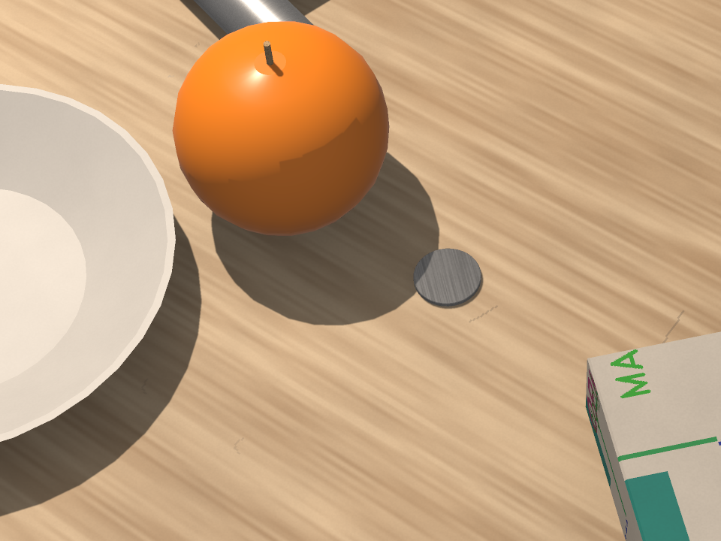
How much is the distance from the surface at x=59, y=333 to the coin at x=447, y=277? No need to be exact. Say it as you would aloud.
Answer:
One hundred forty-five millimetres
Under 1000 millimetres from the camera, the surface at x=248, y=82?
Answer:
Yes
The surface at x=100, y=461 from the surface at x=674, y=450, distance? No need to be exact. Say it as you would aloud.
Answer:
Two hundred three millimetres
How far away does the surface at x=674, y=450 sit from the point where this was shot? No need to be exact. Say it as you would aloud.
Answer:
Six hundred forty-eight millimetres
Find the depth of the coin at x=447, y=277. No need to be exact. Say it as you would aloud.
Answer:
Seven hundred thirty-three millimetres
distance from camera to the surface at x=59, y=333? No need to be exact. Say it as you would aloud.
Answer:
Seven hundred twenty-nine millimetres
